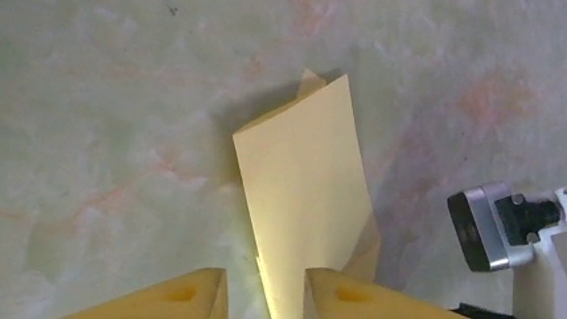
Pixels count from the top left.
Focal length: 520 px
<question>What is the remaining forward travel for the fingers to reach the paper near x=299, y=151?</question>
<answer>14.5 centimetres.</answer>
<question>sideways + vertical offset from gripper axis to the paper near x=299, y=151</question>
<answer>Right: 1.6 centimetres, down: 7.7 centimetres.</answer>
